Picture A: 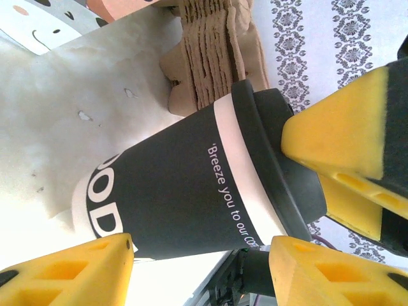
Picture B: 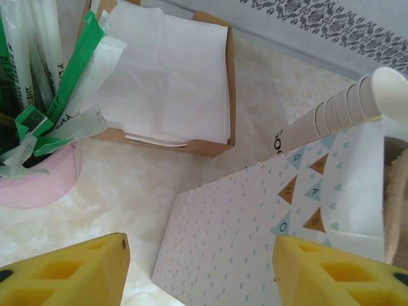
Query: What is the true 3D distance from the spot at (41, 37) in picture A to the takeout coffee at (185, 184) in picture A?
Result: ~111 mm
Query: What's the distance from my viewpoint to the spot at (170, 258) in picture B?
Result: ~260 mm
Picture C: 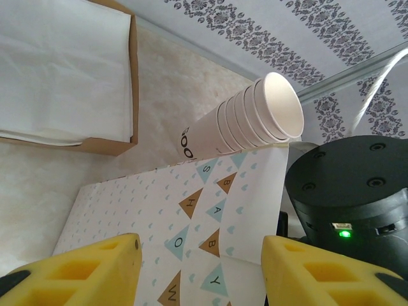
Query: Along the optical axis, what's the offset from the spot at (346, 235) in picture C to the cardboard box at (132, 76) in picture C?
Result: ~243 mm
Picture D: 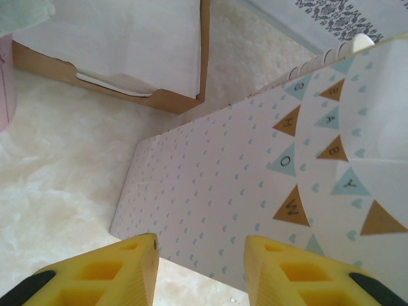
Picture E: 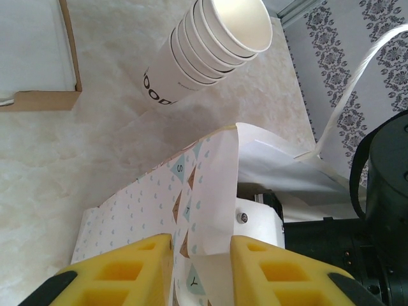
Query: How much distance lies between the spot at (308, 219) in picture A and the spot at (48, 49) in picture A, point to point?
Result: ~162 mm
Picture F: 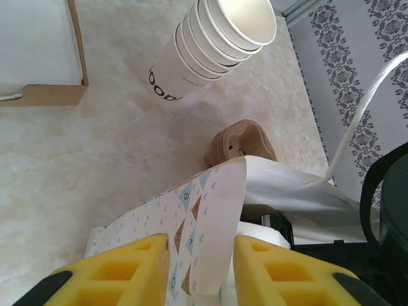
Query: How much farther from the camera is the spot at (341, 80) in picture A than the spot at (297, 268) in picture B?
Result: 499 mm
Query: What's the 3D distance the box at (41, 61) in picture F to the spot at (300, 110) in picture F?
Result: ~573 mm
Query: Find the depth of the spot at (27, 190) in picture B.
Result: ~191 mm
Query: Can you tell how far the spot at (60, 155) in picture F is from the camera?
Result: ~298 mm
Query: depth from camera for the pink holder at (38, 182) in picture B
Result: ~184 mm
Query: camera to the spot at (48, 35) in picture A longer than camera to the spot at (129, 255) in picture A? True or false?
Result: true
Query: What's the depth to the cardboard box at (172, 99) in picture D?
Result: ~300 mm
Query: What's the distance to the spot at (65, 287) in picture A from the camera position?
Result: ~57 mm
